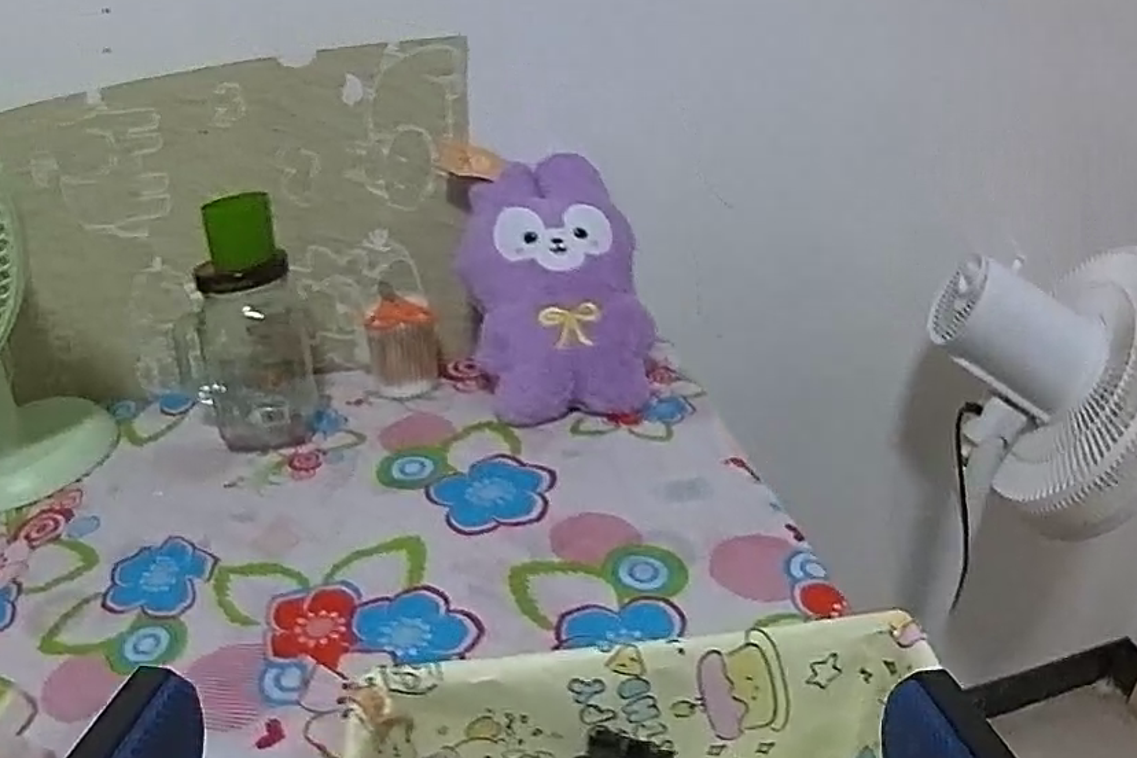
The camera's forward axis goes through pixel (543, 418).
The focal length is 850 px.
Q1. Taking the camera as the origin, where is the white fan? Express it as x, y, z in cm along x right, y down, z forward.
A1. (49.6, -6.3, 63.1)

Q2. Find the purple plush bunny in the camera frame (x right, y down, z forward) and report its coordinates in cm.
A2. (0.3, -13.7, 62.5)

